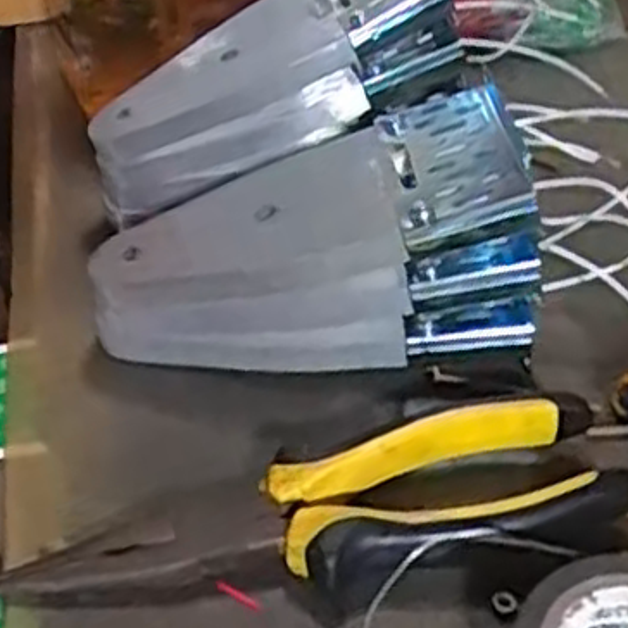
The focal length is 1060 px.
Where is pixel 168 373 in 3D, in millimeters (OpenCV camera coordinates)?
(-55, 22, 396)

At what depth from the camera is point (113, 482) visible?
0.355 metres

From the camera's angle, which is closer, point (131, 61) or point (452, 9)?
point (452, 9)

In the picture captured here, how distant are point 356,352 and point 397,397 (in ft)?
0.070

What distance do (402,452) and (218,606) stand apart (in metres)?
0.074

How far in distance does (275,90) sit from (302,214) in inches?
3.33

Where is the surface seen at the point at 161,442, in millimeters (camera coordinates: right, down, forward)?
(-53, 44, 369)

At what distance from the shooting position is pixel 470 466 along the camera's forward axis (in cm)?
36.2

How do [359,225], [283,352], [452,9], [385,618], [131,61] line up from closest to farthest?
[385,618] < [359,225] < [283,352] < [452,9] < [131,61]

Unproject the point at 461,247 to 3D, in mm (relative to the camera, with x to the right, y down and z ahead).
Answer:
(49, -22, 358)

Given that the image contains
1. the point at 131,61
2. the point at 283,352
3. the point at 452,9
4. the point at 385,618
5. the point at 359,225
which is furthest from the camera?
the point at 131,61

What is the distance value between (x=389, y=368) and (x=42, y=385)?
129 millimetres

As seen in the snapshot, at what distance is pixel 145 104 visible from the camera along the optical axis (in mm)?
440

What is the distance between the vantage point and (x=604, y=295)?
421 millimetres

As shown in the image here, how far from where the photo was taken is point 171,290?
1.220ft

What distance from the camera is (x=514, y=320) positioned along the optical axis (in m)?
0.380

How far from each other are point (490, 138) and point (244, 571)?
0.539 ft

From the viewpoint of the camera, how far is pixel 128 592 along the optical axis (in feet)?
1.058

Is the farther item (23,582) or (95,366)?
(95,366)

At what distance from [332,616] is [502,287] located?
0.123 m

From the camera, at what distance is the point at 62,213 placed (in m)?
0.487

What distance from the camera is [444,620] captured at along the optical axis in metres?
0.322

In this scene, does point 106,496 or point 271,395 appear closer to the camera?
point 106,496
